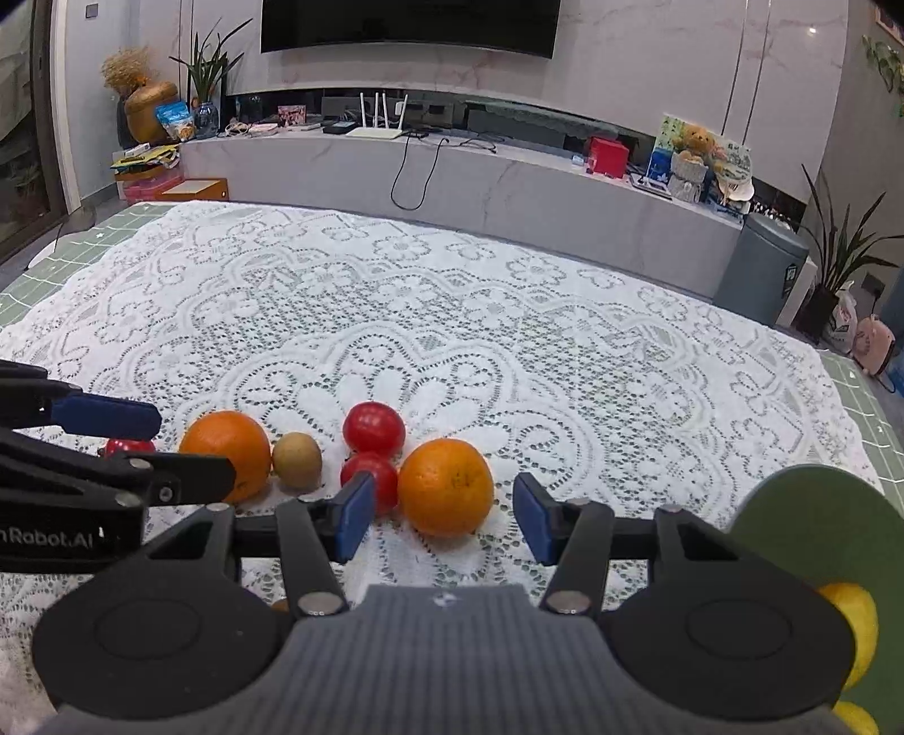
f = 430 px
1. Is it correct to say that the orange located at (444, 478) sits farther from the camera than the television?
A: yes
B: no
B: no
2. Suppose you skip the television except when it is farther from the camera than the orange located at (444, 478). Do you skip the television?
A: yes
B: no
B: no
